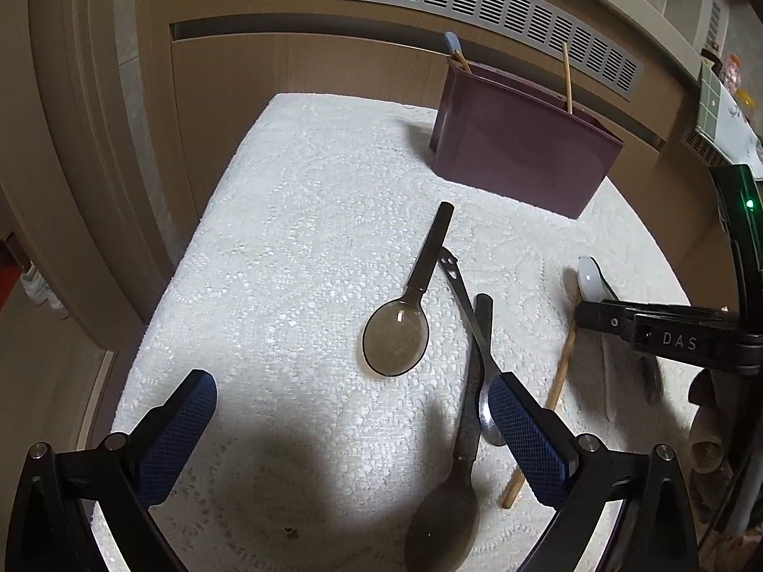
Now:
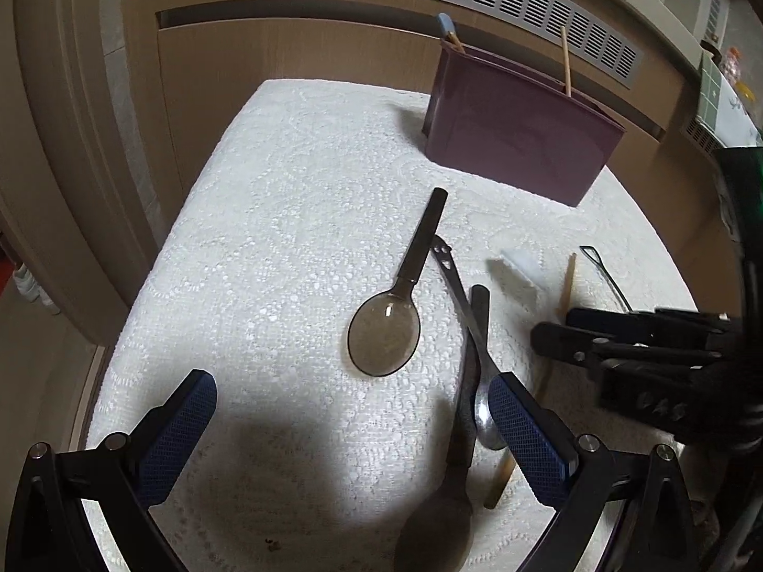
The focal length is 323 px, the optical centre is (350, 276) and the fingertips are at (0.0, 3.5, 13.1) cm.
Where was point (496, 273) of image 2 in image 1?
[499, 282]
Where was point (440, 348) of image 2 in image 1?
[447, 351]
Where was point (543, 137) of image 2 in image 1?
[546, 152]
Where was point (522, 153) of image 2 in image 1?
[525, 168]
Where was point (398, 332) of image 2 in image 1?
[408, 337]
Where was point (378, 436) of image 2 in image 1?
[390, 432]
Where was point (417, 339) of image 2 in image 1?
[426, 343]
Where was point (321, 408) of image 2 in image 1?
[337, 406]
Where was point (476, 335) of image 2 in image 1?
[480, 340]
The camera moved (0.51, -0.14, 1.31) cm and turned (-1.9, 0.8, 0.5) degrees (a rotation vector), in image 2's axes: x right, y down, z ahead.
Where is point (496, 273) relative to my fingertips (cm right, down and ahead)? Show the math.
In image 1: (499, 282)
Lens distortion: small
Corrected for the turn = (499, 282) rotated by (1.9, -0.8, -0.5) degrees = (494, 270)
Parallax in y = 270 − 273 = -3 px, too small to triangulate
Depth by eye ≈ 19.4 cm
Right of the camera ≈ 9.4 cm
Down from the camera ≈ -0.2 cm
Offset = (right, down, depth) − fingertips = (9.4, -0.2, 19.4) − (0.0, 3.5, 13.1) = (9.4, -3.7, 6.3) cm
Between the fingers? no
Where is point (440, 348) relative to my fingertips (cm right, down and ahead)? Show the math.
In image 1: (447, 351)
Lens distortion: small
Corrected for the turn = (447, 351) rotated by (1.9, -0.8, -0.5) degrees = (442, 339)
Parallax in y = 339 − 348 = -9 px, too small to triangulate
Depth by eye ≈ 15.6 cm
Right of the camera ≈ 4.6 cm
Down from the camera ≈ 3.6 cm
Offset = (right, down, depth) − fingertips = (4.6, 3.6, 15.6) − (0.0, 3.5, 13.1) = (4.6, 0.1, 2.5) cm
Between the fingers? no
